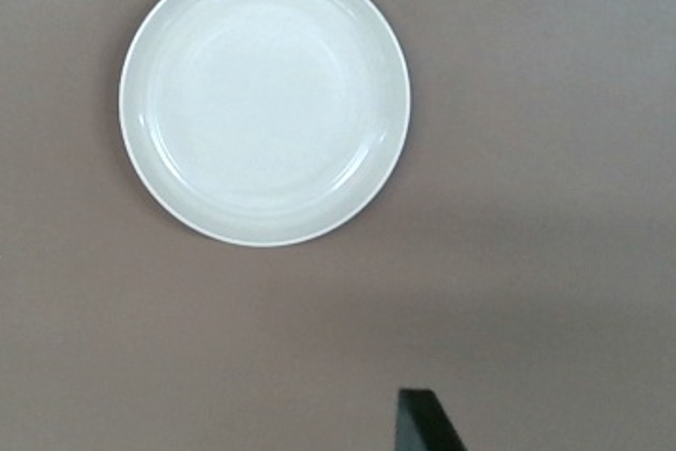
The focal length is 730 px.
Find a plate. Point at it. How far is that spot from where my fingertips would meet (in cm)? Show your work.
Where the fingertips would meet: pixel (189, 406), depth ≈ 16.4 cm
Plate: pixel (263, 85), depth ≈ 51.4 cm
Ahead = object depth − fingertip depth = 51.4 − 16.4 = 35.0 cm
Right of the fingertips ≈ 2.9 cm
Down from the fingertips ≈ -9.8 cm
Total distance = √(ahead² + right² + down²) = √(35.0² + 2.9² + (-9.8)²) = 36.5 cm
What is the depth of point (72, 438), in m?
0.56
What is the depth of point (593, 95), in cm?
52.7
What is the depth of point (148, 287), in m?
0.54
